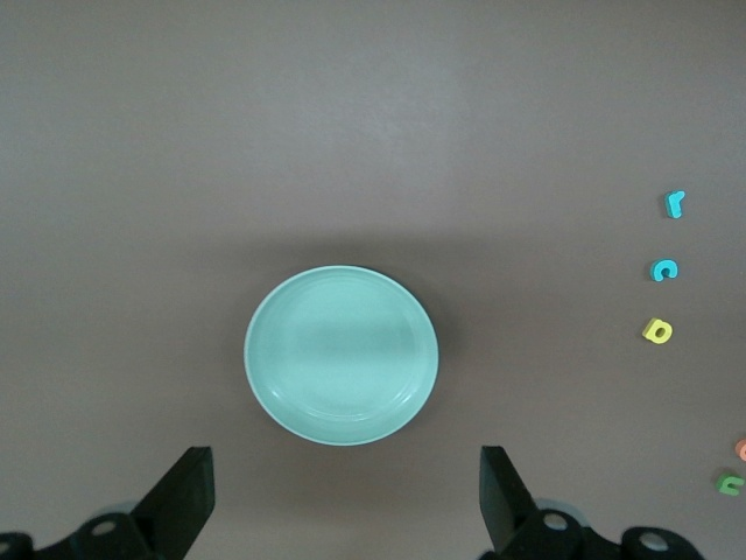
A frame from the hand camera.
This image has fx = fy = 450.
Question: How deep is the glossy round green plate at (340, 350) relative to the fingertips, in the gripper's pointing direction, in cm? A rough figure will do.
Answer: 31

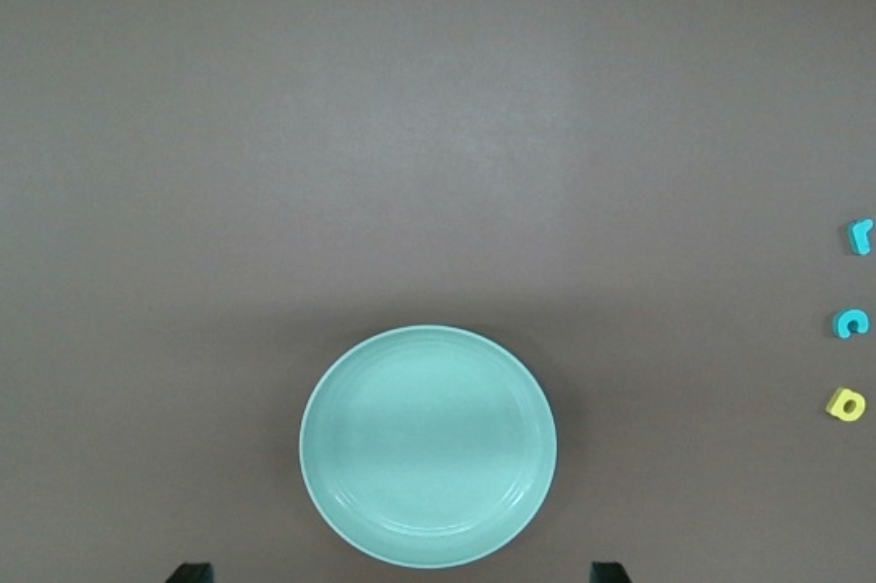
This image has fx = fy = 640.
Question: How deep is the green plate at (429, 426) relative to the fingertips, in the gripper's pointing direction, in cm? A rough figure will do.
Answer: 34

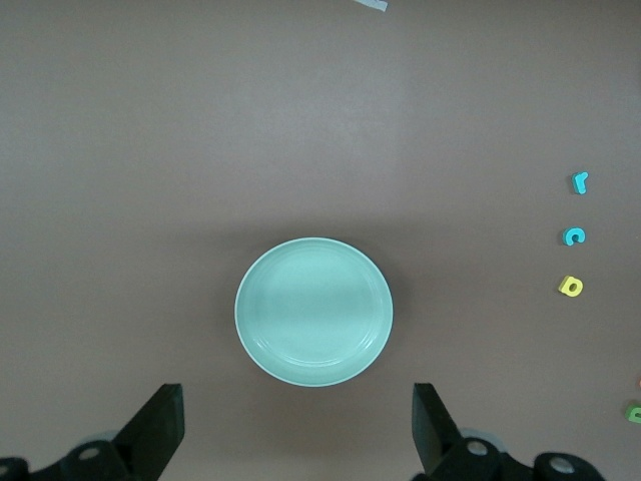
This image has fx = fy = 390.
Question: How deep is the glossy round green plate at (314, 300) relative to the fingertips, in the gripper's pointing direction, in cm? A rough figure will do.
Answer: 34

